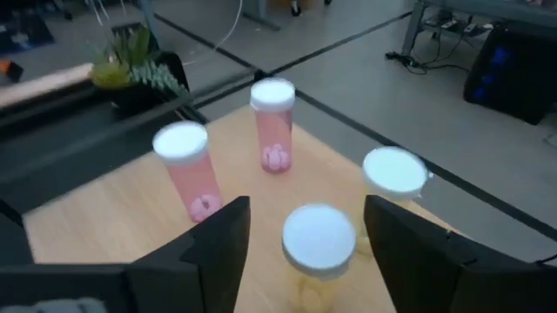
Teleop question: on the wrist feed, do I drive up or down to aim at the pink medicine bottle at [273, 91]?
=> up
Is the white ribbed cap at [180, 140] further left than the gripper is?
=> Yes
teleop check: sideways distance from claw to the pink medicine bottle at [273, 91], in inches?
=> left by 0.6
how far in front of the tool tip is the white ribbed cap at [180, 140], along the approach
Report lengths in inches.
=> 1.5
Camera-to-pink medicine bottle at [273, 91] range, in inches?
=> 6.6
Give the up/down error between the gripper's forward axis and the white ribbed cap at [180, 140], measured in the wrist camera view. Report lengths in inches.
=> up by 0.6
